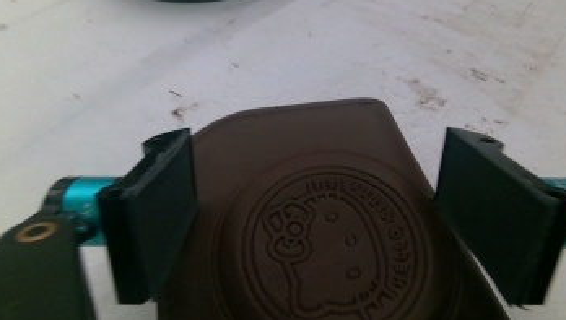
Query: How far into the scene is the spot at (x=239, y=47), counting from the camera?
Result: 19.1 centimeters
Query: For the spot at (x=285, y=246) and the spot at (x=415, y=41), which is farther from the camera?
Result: the spot at (x=415, y=41)
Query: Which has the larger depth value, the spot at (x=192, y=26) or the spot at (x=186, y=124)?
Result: the spot at (x=192, y=26)
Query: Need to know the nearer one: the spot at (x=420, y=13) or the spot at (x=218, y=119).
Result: the spot at (x=218, y=119)
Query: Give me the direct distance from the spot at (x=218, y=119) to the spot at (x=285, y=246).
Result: 7.7 centimeters
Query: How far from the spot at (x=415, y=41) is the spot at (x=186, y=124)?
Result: 12.7 centimeters
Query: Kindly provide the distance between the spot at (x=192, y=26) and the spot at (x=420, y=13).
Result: 13.4 centimeters
